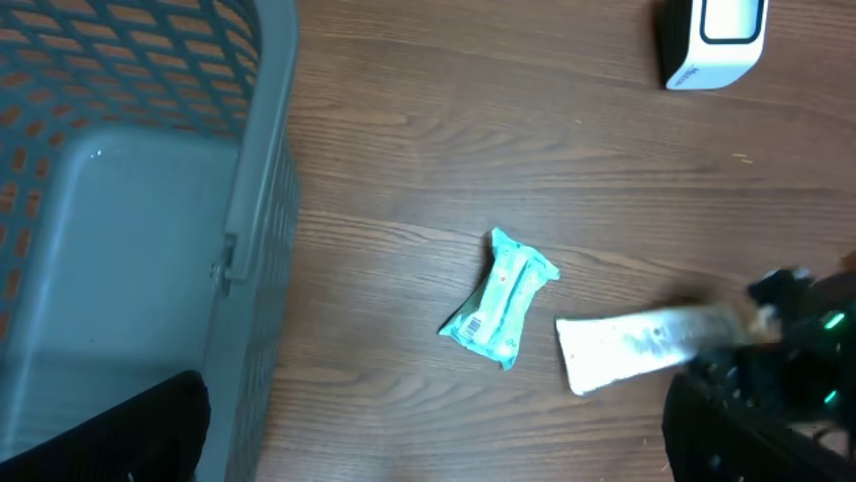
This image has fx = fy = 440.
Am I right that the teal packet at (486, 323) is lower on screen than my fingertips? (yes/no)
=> No.
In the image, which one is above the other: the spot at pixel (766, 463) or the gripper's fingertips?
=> In the image, the gripper's fingertips are above the spot at pixel (766, 463).
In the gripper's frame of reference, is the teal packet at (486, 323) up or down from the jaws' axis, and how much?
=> You'd move 196 mm down.
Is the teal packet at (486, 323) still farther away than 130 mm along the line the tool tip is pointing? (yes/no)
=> Yes.
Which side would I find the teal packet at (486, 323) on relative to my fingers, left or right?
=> The answer is right.
